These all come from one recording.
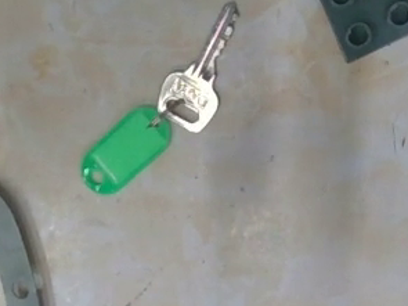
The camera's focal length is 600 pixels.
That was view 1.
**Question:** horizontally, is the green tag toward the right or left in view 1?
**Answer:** left

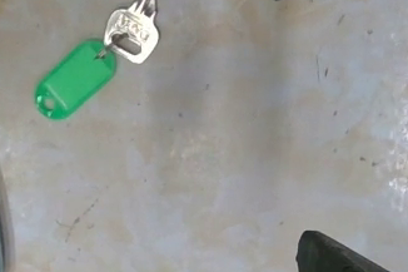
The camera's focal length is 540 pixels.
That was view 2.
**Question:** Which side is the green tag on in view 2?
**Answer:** left

